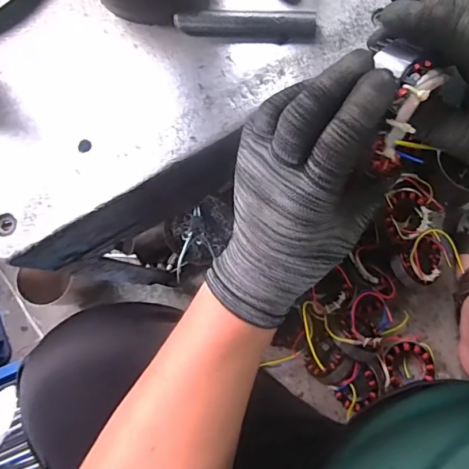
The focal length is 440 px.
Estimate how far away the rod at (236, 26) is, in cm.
44.9
